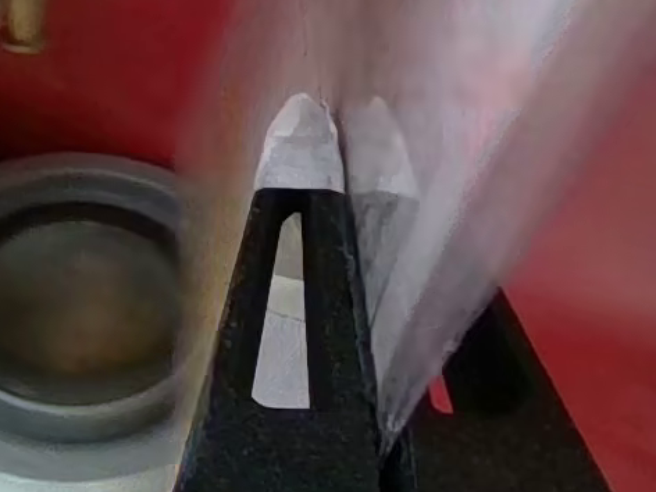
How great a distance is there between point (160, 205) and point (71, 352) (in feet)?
0.164

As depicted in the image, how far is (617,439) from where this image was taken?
1.013ft

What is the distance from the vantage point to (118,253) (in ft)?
0.808

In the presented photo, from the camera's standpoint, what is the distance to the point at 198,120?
25.0 centimetres

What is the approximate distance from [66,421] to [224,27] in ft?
0.342

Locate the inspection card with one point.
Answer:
(558,11)

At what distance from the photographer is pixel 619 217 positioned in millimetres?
243

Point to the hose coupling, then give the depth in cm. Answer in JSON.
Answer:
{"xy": [42, 330], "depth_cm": 23.1}

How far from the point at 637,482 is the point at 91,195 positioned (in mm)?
208

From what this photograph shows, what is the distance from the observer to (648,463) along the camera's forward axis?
317 mm

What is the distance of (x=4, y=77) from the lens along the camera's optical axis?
25.2cm

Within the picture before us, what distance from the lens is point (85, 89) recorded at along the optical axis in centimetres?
24.9

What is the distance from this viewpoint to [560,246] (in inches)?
9.92

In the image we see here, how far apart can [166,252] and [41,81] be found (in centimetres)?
6.0

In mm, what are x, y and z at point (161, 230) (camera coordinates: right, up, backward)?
(-46, 5, -254)

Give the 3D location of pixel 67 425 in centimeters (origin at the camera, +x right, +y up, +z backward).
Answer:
(-6.2, -4.2, -21.6)
